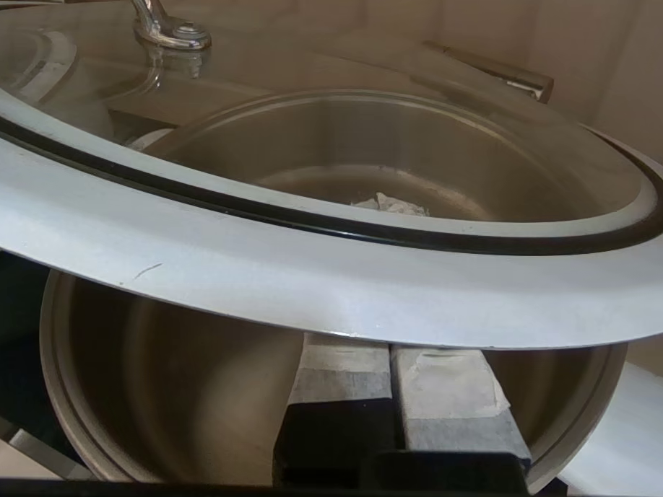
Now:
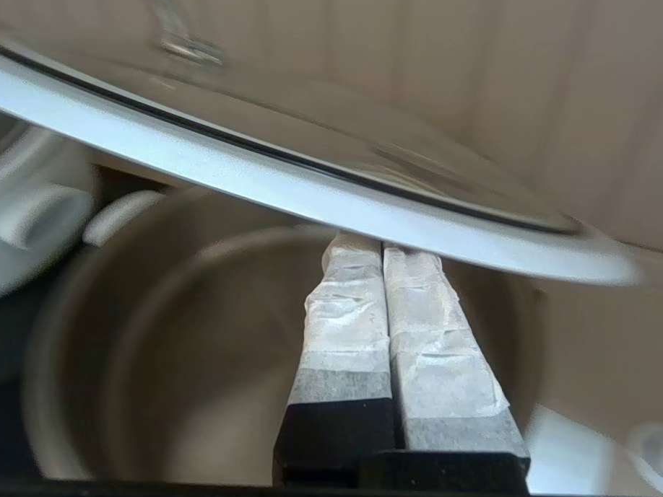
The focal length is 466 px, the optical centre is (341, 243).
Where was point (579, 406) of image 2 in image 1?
[647, 360]
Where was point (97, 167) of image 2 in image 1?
[111, 113]
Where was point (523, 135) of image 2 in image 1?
[584, 59]
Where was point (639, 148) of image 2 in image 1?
out of view
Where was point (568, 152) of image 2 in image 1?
[637, 77]
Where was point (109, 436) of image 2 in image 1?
[133, 389]
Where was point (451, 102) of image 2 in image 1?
[500, 22]
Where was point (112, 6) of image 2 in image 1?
out of view
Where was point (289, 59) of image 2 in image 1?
out of view
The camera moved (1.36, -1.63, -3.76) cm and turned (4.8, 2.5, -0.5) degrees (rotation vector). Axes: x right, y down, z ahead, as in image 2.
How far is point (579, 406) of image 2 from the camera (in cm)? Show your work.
Match in image 1: (647, 360)
Lens distortion: small
With the camera's turn undone = (647, 360) rotated by (-4.8, -2.5, 0.5) degrees = (625, 401)
Shift in x = 625 - 579 = 46 px
Pixels from centre = 625 - 341 = 284 px
Depth = (focal length × move right - pixels from centre × move ahead) / shift = (466 × 1.36 - 284 × (-3.76)) / 46 = (633.76 - (-1067.84)) / 46 = 1701.6 / 46 = 37.0 cm
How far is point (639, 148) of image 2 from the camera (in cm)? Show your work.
Match in image 1: out of view, so can't triangulate
Estimated depth ≈ 40.7 cm
